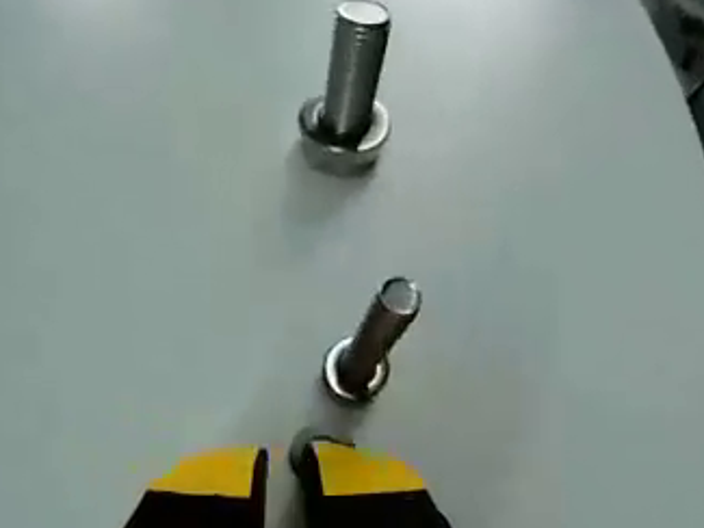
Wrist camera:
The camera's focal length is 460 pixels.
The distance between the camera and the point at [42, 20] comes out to 22 centimetres.
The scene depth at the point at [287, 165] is 18 centimetres.
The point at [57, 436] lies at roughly 12 centimetres from the camera.
